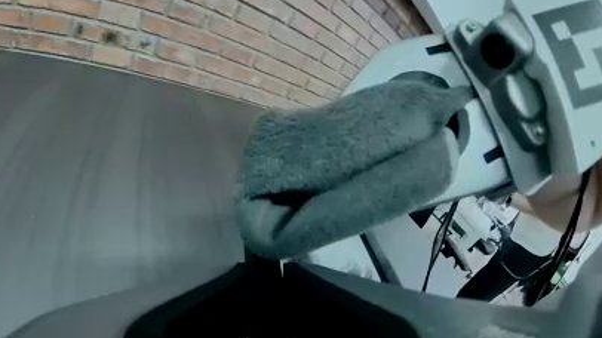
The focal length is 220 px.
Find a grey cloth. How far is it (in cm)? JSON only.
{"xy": [349, 169], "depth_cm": 8.9}
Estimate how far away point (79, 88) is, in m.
0.401
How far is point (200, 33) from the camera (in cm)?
59.6
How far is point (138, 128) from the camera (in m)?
0.397
